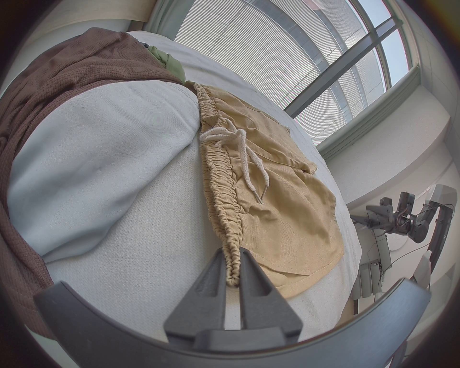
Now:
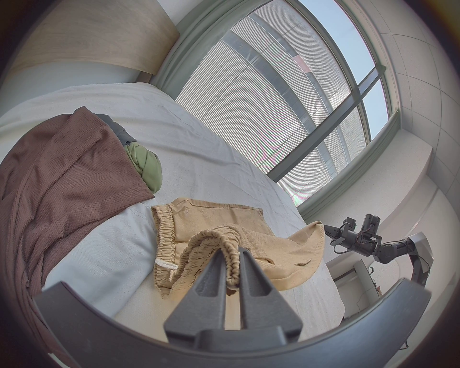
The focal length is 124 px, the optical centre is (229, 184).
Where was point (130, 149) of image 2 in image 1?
[150, 49]
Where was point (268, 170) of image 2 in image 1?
[284, 106]
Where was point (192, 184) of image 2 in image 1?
hidden
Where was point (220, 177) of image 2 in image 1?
[241, 94]
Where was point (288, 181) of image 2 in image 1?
[306, 117]
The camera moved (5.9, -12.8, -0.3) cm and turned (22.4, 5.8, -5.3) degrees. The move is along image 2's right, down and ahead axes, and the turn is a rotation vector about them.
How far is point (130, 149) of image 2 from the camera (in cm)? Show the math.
Same point in image 1: (150, 49)
Lens distortion: too large to triangulate
Depth by eye ≈ 20.5 cm
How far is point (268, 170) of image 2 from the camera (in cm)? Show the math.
Same point in image 1: (284, 106)
Lens distortion: too large to triangulate
Depth by eye ≈ 147.8 cm
